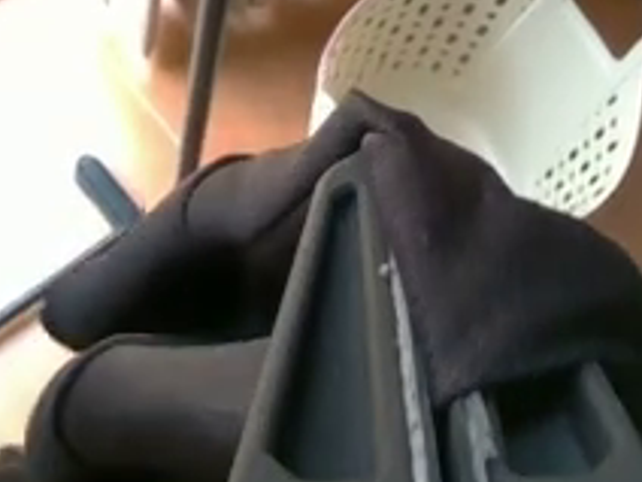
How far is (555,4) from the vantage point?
132.4cm

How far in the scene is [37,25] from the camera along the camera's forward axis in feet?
4.92

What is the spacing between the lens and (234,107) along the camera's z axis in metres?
1.51

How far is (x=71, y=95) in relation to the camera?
1469mm

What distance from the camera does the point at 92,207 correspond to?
1.41 metres

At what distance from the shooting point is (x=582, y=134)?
52.70 inches

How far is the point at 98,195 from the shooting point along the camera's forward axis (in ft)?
4.57
